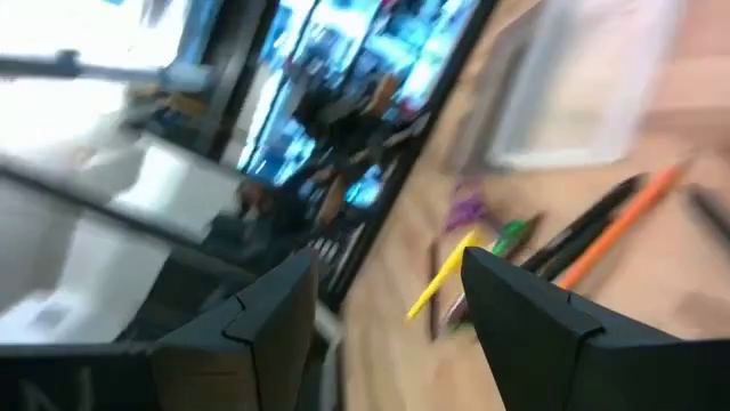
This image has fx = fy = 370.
Query: Who's closer to the camera, pixel column 495, row 111 or pixel column 221, row 30?
1. pixel column 221, row 30 2. pixel column 495, row 111
Result: 2.
Query: Who's closer to the camera, pixel column 600, row 287 or pixel column 233, row 142?
1. pixel column 233, row 142 2. pixel column 600, row 287
Result: 2.
Query: Who's closer to the camera, pixel column 605, row 321 or pixel column 202, row 30?
1. pixel column 202, row 30 2. pixel column 605, row 321
Result: 2.
Query: What's the depth to pixel column 522, row 249?
1. 6.3 centimetres 2. 33.4 centimetres 3. 11.0 centimetres 4. 19.2 centimetres
Result: 2.
Query: Quick check: how far is pixel column 202, row 30 from pixel column 233, row 142?
1. 106.3 centimetres 2. 60.1 centimetres
Result: 1.
Query: Kindly provide the distance between pixel column 605, row 321 and pixel column 495, row 111.
1. 47.3 centimetres 2. 31.5 centimetres
Result: 1.
